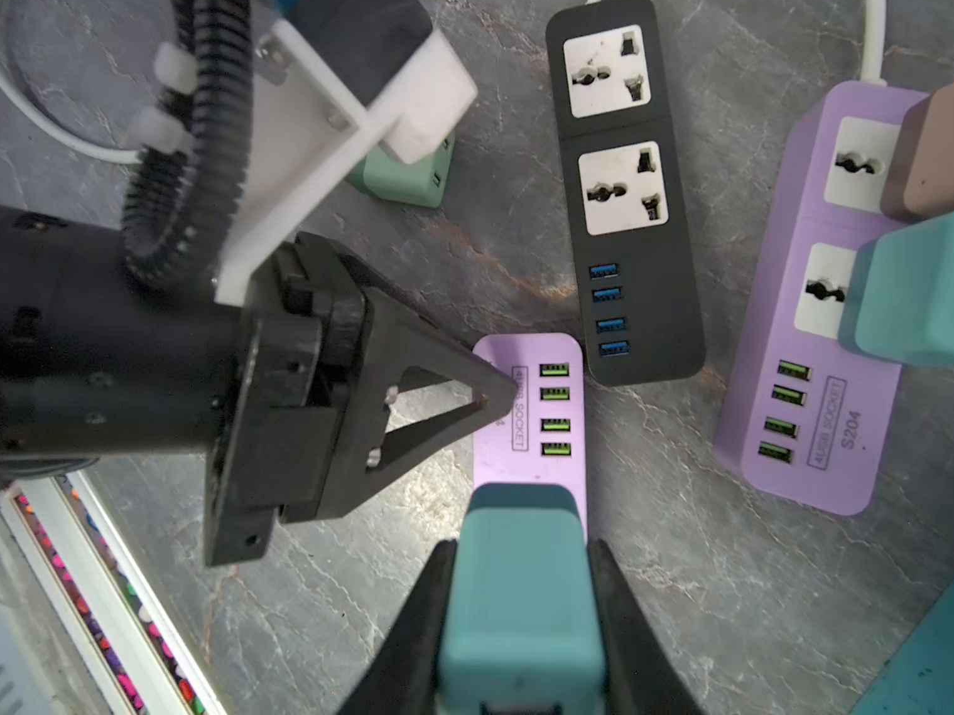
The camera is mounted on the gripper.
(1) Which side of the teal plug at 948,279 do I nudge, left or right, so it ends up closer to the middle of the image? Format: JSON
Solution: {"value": "right"}
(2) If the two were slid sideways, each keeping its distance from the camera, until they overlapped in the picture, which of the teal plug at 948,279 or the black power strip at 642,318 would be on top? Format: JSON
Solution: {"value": "the teal plug"}
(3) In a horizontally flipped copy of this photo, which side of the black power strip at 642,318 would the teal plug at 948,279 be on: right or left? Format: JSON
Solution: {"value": "left"}
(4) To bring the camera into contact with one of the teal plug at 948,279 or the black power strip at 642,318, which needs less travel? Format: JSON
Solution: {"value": "the teal plug"}
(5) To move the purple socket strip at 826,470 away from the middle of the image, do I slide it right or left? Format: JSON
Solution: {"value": "right"}
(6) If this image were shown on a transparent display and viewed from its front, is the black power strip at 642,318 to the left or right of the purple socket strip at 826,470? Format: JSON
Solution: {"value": "left"}
